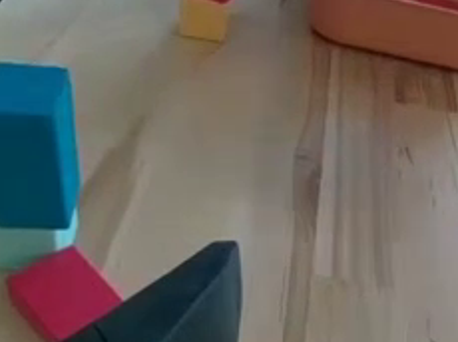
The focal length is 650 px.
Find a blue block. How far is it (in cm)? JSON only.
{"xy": [20, 114], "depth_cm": 22.3}
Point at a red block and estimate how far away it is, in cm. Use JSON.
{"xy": [64, 295], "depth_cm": 25.8}
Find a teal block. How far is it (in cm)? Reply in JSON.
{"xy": [20, 245], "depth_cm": 26.7}
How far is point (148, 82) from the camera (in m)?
0.40
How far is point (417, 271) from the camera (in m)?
0.32
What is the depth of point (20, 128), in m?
0.23
